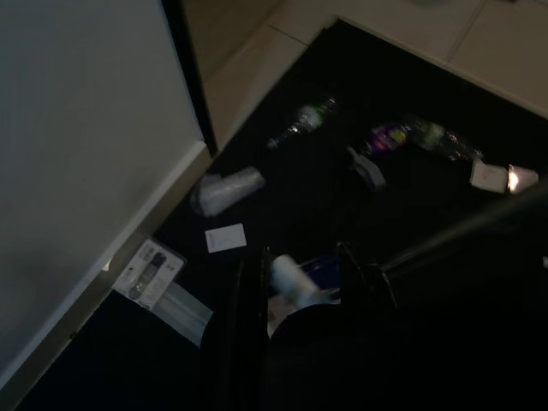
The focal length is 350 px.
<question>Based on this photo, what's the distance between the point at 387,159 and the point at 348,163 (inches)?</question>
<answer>3.8 inches.</answer>
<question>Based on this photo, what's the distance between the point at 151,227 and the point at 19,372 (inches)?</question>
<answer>13.1 inches.</answer>
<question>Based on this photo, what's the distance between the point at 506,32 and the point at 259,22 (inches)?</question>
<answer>28.1 inches.</answer>
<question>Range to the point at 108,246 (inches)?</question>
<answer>26.0 inches.</answer>
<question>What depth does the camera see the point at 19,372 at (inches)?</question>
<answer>24.0 inches.</answer>
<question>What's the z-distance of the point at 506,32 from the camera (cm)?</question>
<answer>100.4 centimetres.</answer>
